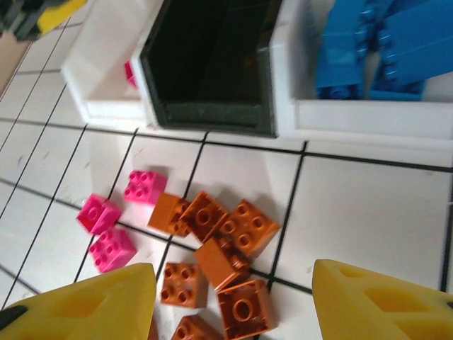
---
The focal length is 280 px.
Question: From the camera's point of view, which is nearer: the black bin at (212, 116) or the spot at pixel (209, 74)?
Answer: The black bin at (212, 116)

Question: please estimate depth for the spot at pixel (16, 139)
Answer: 45.3 cm

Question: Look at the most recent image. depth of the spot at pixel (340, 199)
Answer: 20.3 cm

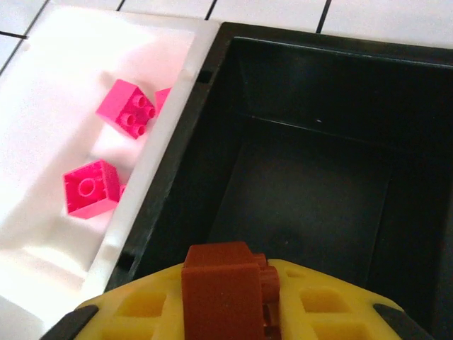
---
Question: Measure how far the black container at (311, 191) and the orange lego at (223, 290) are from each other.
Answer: 12.9 cm

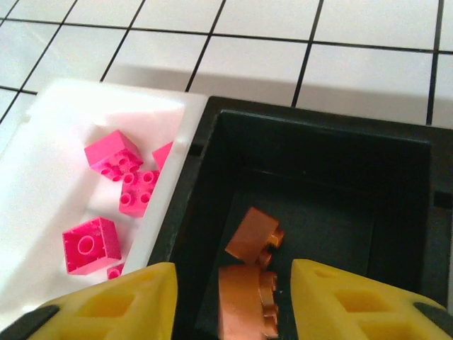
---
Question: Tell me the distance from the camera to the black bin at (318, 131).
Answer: 14.0 cm

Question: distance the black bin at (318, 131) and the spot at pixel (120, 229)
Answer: 16.8 cm

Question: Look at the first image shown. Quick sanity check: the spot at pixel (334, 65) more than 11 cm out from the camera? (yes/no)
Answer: Yes

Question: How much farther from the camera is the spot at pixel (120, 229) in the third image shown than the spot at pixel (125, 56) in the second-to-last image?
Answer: 3.2 cm

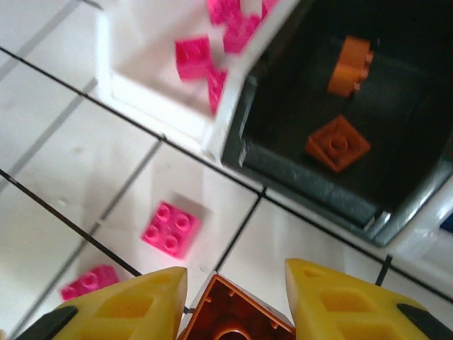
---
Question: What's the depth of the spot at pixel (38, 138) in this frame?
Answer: 25.8 cm

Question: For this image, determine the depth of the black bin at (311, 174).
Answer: 17.6 cm

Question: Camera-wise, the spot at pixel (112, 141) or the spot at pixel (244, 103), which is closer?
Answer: The spot at pixel (244, 103)

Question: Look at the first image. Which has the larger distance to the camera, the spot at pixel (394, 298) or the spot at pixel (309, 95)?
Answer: The spot at pixel (309, 95)

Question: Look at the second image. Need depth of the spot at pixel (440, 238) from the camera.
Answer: 9.6 cm

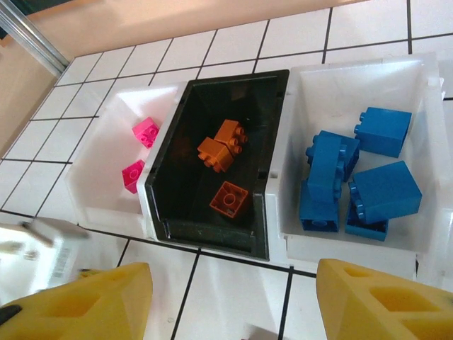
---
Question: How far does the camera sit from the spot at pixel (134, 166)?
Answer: 37.2 cm

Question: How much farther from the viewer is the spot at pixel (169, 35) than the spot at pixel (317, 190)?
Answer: 34.2 cm

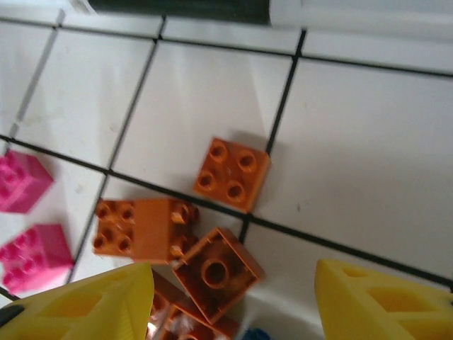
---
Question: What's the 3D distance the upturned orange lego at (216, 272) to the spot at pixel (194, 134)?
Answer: 8.3 cm

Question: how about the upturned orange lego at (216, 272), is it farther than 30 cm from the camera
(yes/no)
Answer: No

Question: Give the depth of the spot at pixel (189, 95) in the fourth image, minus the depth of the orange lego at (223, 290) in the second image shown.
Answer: 19.2 cm

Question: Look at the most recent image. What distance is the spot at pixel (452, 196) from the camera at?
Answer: 13.1 cm

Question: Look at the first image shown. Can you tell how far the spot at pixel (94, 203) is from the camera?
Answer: 28.7 cm

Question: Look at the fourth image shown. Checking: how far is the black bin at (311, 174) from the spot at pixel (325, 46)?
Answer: 15.0 cm

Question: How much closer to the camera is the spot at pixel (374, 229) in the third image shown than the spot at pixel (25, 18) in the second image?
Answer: 12.9 cm

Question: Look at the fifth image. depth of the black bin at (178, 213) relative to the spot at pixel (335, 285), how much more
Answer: 22.7 cm

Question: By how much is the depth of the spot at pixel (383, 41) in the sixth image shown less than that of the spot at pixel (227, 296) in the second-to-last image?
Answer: 11.3 cm

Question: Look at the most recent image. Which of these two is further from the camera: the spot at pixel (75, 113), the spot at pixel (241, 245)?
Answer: The spot at pixel (75, 113)

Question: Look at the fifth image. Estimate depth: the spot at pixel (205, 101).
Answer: 33.6 cm

